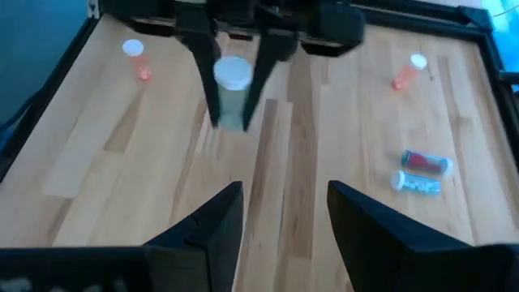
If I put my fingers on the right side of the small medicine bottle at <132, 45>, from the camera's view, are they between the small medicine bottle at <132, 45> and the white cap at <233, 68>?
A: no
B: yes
B
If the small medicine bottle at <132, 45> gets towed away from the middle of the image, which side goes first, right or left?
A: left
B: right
A
